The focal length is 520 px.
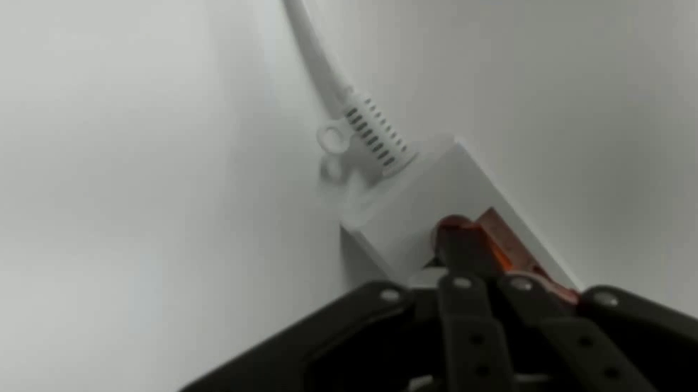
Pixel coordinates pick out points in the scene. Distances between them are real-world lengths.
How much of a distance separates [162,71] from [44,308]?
9.6 cm

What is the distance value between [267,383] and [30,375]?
0.483 feet

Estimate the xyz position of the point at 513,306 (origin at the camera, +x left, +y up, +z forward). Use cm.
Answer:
(-3.8, -2.5, 11.7)

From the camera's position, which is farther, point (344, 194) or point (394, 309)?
point (344, 194)

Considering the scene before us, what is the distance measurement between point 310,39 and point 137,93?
65 mm

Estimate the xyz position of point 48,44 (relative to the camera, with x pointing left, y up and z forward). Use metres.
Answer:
(0.104, 0.053, 0.187)

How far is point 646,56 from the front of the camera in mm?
206

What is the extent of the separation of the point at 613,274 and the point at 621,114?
0.216 feet

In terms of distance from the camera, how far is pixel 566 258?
0.683 feet

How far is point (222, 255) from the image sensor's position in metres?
0.196

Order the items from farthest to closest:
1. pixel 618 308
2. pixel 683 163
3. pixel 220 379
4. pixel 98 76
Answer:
pixel 683 163
pixel 98 76
pixel 618 308
pixel 220 379

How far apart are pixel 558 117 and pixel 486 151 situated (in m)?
0.032

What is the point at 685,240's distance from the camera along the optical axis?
213mm

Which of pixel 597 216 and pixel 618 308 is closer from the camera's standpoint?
pixel 618 308

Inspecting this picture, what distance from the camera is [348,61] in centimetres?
19.6

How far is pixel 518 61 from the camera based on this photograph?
20.2 cm

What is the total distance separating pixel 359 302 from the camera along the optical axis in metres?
0.117

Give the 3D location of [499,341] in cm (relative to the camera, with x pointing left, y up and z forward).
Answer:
(-2.8, -2.7, 9.6)

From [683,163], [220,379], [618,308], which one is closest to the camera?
[220,379]

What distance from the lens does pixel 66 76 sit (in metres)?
0.188

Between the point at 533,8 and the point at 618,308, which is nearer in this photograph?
the point at 618,308

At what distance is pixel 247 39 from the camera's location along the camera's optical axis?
19.2cm

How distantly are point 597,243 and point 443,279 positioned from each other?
112 millimetres
